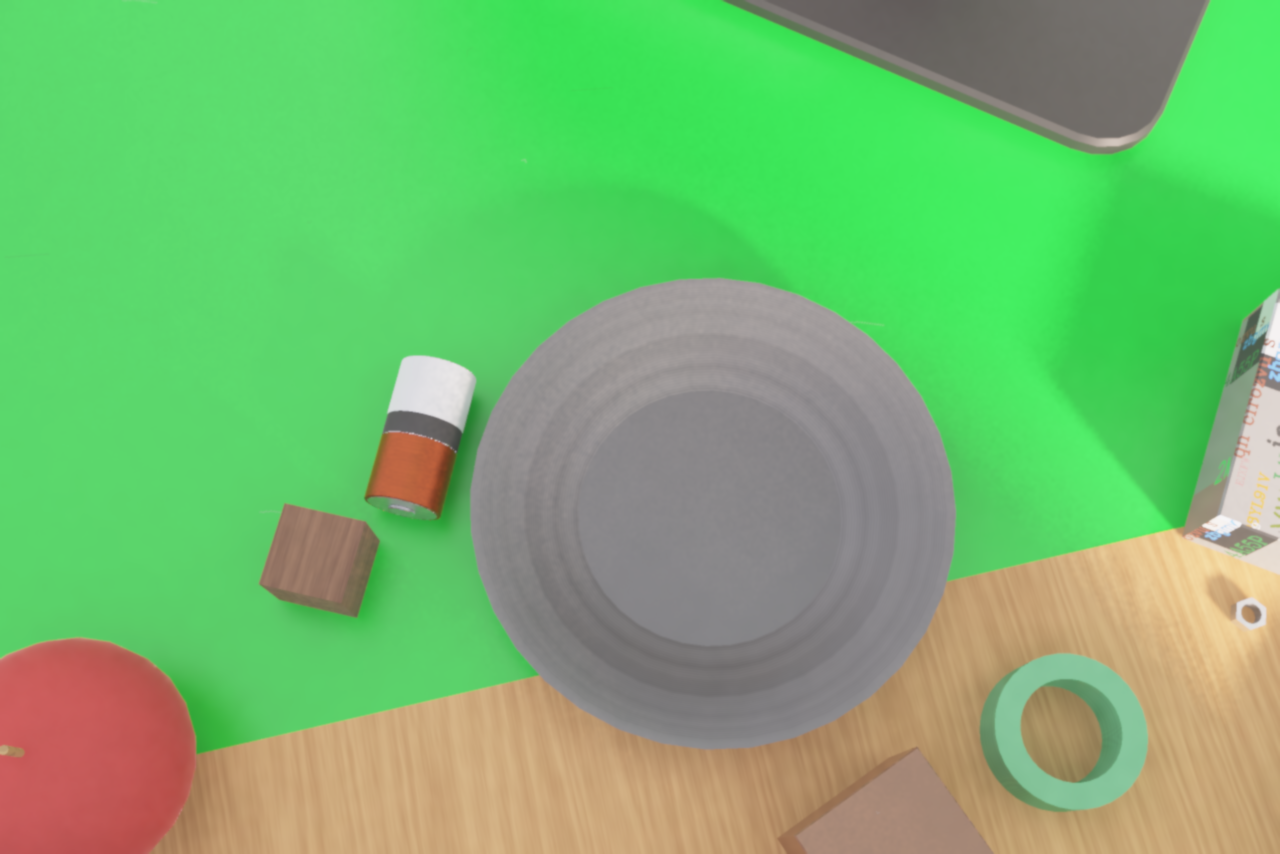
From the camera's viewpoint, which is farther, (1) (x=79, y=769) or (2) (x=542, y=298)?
(2) (x=542, y=298)

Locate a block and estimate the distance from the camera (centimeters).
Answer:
(320, 560), 42.6 centimeters

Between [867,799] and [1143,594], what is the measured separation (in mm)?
133

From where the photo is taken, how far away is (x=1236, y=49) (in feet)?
1.71

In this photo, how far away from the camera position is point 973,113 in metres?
0.51

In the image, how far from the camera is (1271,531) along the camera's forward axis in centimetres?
43.0

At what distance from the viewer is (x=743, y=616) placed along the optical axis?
1.460 feet

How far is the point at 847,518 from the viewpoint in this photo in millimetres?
455

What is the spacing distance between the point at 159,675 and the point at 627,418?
0.17 metres

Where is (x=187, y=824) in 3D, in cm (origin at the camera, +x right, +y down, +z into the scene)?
(-14.4, 12.6, 42.6)

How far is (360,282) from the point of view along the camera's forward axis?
19.10 inches

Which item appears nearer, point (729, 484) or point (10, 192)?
point (729, 484)

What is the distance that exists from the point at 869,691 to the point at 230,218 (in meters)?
0.28

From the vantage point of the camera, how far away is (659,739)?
0.41 metres

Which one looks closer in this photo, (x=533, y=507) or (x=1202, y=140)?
(x=533, y=507)

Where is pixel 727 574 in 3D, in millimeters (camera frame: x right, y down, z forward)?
(29, 49, 449)

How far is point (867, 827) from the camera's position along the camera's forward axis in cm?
38.6

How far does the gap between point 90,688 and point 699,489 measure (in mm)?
199
